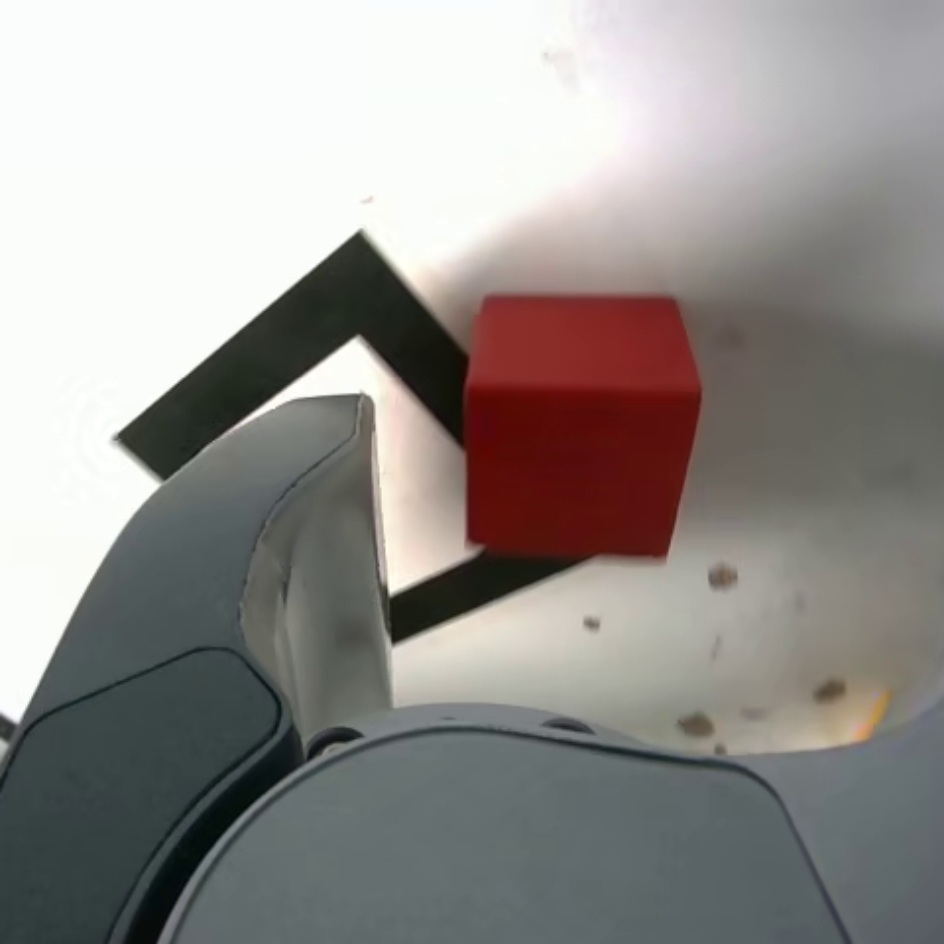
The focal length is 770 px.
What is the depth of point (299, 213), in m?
0.17
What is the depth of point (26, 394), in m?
0.21
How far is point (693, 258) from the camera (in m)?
0.15
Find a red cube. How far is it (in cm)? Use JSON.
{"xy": [581, 384], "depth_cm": 13.4}
